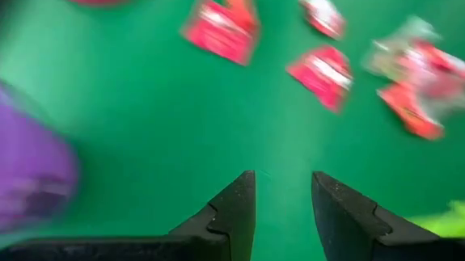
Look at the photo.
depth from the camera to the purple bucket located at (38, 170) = 8.7 inches
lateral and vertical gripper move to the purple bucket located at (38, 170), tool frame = 7.9 inches to the left, 1.9 inches down
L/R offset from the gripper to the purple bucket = 7.9 inches to the left
